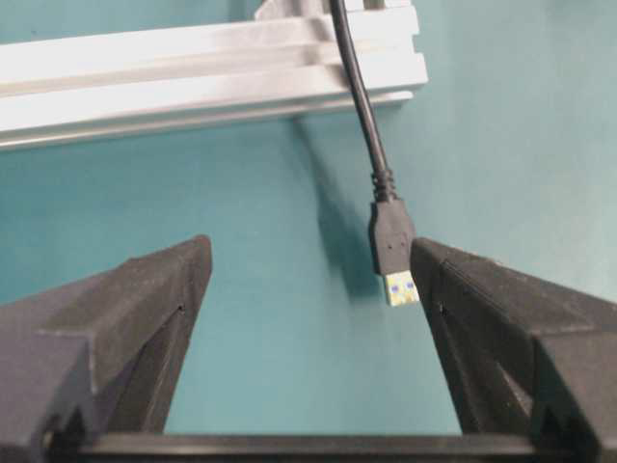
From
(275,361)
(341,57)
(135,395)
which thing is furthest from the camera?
(275,361)

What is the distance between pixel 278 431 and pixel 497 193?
0.440 ft

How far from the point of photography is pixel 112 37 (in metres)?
0.217

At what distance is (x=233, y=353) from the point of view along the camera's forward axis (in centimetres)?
24.1

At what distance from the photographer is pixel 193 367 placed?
23.9 centimetres

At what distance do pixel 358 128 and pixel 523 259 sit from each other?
9.0 centimetres

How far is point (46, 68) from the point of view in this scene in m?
0.214

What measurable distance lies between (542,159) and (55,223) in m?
0.203

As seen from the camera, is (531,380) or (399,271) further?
(399,271)

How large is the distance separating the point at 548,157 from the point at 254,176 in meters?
0.127

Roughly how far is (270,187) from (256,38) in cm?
5.9

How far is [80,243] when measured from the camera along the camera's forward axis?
23.7cm

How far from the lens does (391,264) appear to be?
230mm

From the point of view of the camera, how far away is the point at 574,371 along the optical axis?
0.288 feet

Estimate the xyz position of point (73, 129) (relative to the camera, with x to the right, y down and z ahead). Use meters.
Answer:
(-0.081, -0.035, 0.221)

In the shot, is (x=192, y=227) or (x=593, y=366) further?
(x=192, y=227)

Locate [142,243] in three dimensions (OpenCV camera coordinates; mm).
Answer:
(-61, 6, 241)

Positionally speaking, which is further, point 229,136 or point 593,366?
point 229,136

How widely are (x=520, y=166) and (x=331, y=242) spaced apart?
8.9cm

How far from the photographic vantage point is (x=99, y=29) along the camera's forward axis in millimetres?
244

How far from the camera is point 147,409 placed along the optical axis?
0.393 ft

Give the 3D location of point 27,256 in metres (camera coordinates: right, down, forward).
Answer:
(-0.104, 0.011, 0.234)

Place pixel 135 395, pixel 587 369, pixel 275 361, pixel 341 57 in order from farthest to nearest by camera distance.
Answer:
1. pixel 275 361
2. pixel 341 57
3. pixel 135 395
4. pixel 587 369
